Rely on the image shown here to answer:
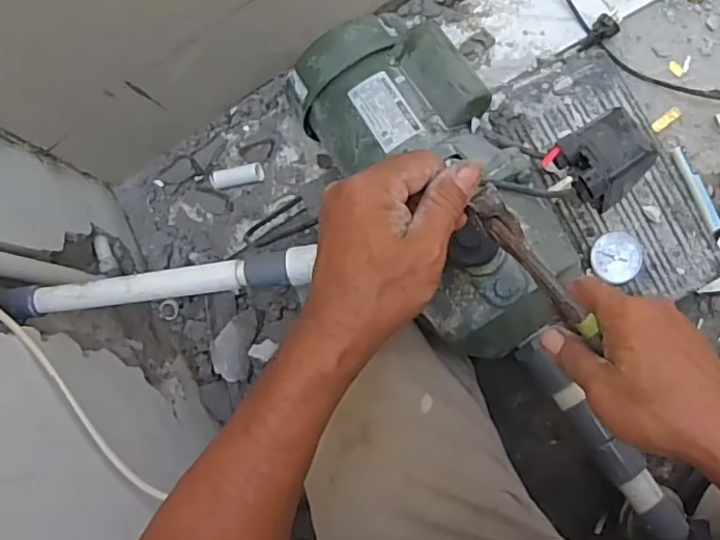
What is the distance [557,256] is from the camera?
1.814 ft

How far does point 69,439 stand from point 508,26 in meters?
0.748

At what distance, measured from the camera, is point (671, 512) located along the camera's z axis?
1.722ft

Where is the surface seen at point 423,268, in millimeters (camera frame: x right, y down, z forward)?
(34, -1, 344)

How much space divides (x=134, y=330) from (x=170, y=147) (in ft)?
0.922

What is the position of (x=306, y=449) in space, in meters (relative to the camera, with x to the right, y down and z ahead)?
(-0.031, 0.100, 0.346)

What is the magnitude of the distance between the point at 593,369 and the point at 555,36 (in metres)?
0.620

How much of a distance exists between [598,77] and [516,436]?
1.527ft

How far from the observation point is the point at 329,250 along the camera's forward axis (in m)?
0.354

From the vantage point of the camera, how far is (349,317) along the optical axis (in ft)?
1.115

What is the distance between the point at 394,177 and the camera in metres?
0.350

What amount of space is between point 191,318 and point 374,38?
466 millimetres

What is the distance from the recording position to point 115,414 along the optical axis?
645mm

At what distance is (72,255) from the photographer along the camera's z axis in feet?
2.489

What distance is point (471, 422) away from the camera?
1.876ft

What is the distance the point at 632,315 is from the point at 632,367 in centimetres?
3.2

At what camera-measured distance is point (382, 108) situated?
596mm

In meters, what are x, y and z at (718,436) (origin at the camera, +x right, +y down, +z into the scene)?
(0.184, 0.090, 0.286)
